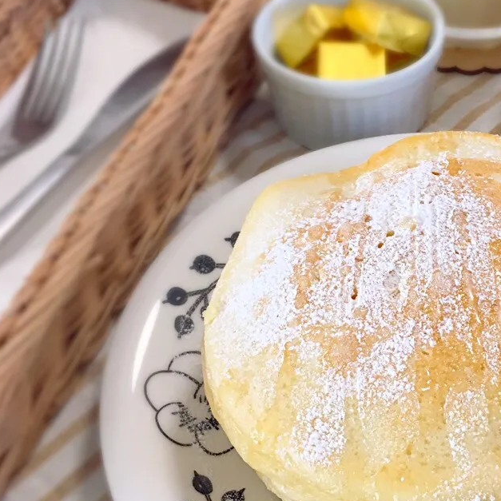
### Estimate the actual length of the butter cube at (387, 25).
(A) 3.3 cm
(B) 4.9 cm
A

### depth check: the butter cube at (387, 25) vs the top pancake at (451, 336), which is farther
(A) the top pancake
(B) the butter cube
B

